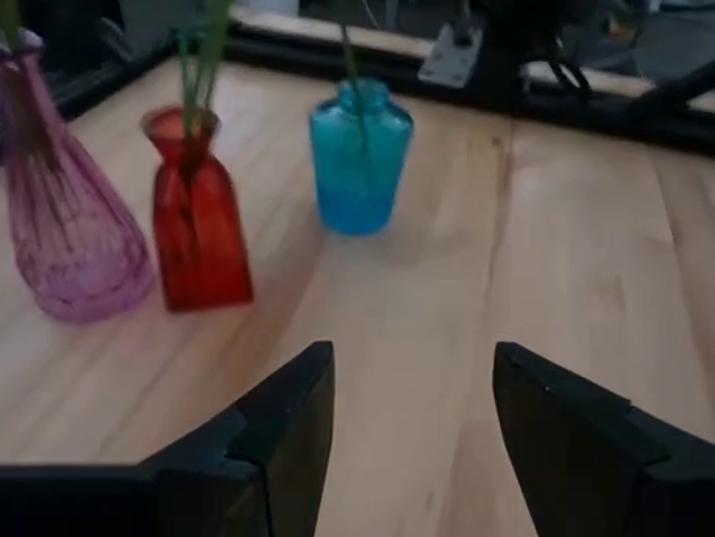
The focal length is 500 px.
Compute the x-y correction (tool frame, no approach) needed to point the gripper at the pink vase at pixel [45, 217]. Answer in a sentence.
For the TCP to aim directly at the pink vase at pixel [45, 217], the required in-plane correction is 17.5 cm to the left and 0.1 cm up.
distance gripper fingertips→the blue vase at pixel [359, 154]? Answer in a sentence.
From the fingertips, the distance to the blue vase at pixel [359, 154] comes to 23.2 cm.
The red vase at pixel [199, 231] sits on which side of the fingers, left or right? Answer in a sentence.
To line up with the red vase at pixel [199, 231], the gripper must shift left.
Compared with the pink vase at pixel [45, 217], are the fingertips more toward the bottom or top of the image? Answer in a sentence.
The fingertips are nearer the bottom of the image than the pink vase at pixel [45, 217].
